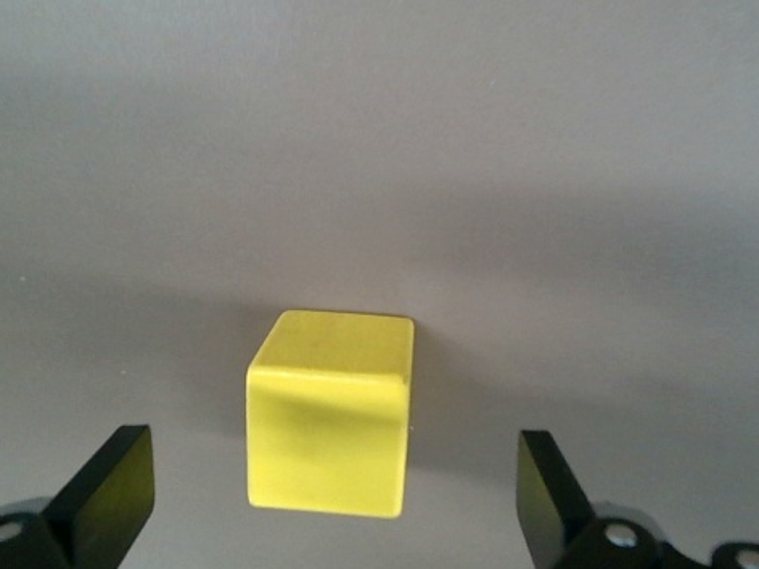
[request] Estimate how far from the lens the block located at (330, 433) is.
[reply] 189 millimetres
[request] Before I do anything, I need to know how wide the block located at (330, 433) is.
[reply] 50 millimetres
